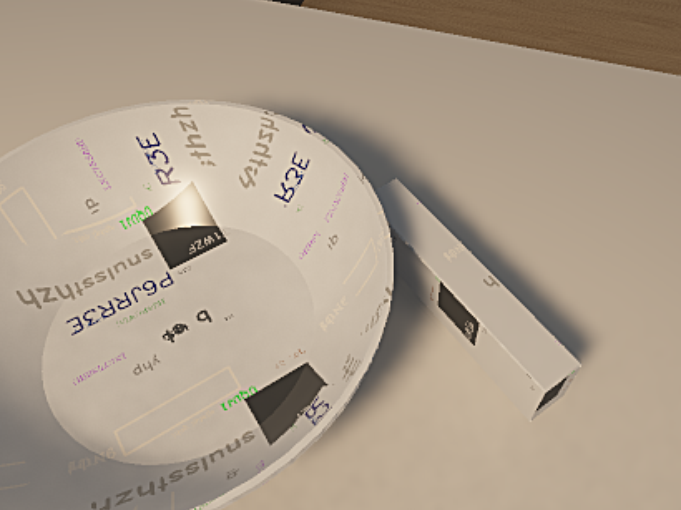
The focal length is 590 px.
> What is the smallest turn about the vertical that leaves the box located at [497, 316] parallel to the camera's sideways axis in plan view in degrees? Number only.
57
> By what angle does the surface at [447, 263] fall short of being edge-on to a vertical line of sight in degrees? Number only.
90
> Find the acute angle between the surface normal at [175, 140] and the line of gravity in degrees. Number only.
61
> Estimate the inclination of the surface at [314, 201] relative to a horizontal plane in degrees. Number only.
52
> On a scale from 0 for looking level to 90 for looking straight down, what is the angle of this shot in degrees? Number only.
54
